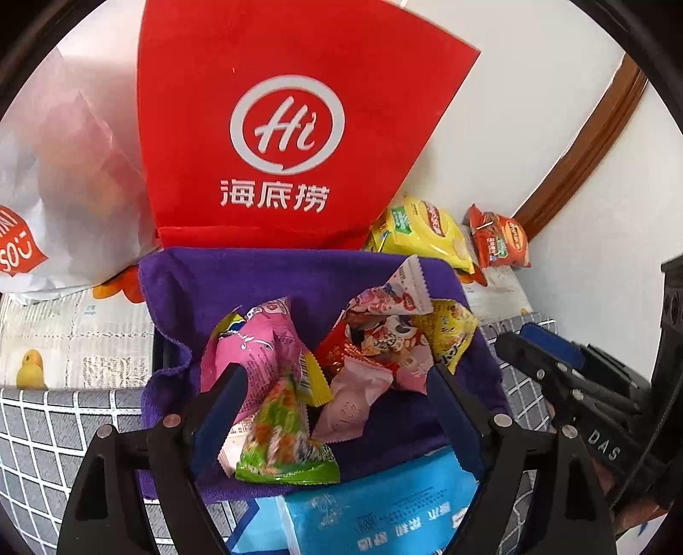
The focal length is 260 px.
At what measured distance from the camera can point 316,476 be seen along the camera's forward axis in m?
0.14

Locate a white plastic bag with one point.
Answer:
[64,179]

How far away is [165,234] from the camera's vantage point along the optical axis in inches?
8.20

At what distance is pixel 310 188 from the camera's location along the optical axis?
21.1 cm

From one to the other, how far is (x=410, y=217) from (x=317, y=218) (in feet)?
0.49

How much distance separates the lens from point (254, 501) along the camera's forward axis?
0.497 ft

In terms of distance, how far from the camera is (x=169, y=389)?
0.15 meters

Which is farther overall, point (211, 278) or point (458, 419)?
point (211, 278)

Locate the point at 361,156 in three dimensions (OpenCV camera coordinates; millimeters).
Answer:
(21, -114, 193)

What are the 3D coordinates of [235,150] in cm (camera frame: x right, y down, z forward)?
(-7.5, -10.9, 16.3)

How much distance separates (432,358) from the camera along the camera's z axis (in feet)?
0.74

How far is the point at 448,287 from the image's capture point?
0.31 meters

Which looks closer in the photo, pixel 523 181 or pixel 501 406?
pixel 501 406

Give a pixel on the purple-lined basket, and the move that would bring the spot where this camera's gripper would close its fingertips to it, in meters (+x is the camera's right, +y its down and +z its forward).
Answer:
(239, 278), offset (-0.091, -0.052, 0.107)

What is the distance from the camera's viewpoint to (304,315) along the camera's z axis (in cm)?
25.2

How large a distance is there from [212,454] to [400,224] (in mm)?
310

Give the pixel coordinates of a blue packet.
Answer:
(384, 508)

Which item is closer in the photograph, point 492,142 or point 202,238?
point 202,238

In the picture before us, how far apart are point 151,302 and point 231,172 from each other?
0.12m

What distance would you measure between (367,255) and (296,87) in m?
0.19
